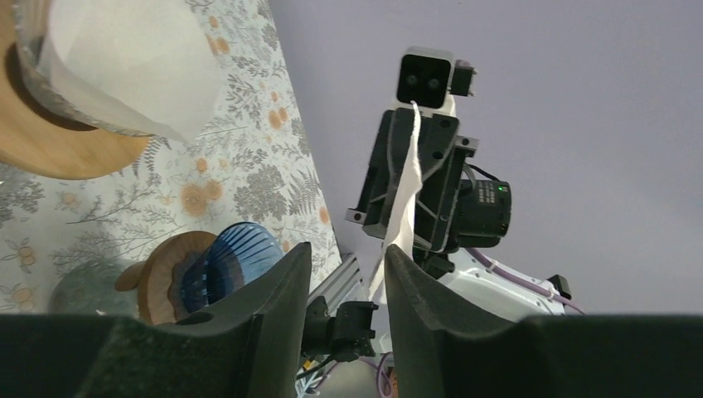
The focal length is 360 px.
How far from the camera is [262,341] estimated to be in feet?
0.229

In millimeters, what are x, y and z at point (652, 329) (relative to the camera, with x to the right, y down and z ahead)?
(28, 12, 33)

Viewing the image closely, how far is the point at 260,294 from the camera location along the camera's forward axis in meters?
0.089

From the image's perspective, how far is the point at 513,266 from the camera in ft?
2.598

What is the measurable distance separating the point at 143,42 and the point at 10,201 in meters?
0.202

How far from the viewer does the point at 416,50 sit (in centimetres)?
28.7

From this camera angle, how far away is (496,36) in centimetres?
69.8

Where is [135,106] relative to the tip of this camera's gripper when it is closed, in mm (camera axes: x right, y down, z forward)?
(-107, -67, 28)

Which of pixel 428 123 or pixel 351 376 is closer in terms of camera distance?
pixel 428 123

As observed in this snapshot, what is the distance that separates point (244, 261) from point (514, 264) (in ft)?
2.175

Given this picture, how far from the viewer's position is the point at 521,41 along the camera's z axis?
686mm

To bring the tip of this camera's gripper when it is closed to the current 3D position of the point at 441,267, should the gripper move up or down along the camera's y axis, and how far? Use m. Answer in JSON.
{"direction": "down", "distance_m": 0.050}

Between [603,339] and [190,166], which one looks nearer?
[603,339]

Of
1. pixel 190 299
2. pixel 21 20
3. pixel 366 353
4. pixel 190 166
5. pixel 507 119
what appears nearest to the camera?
pixel 21 20

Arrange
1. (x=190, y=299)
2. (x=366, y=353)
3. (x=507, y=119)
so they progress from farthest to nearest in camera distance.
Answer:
(x=507, y=119) > (x=366, y=353) > (x=190, y=299)

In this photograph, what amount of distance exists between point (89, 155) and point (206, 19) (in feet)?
1.463

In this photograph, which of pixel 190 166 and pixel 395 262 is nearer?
pixel 395 262

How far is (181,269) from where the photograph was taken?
10.92 inches

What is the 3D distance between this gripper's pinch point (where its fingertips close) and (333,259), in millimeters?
678

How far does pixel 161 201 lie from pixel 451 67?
0.367m

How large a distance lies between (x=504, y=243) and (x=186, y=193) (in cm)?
64.4

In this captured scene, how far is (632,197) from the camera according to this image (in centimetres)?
68.5

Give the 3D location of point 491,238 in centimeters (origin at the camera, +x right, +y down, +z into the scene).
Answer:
(13.4, 3.4, 34.5)

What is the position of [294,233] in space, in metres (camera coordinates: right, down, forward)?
(-0.114, 0.059, 0.695)

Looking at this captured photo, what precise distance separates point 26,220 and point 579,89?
835mm

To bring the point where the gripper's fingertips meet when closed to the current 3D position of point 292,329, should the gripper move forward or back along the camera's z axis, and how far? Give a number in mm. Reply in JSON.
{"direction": "back", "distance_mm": 46}

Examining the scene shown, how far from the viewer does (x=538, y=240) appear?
765 mm
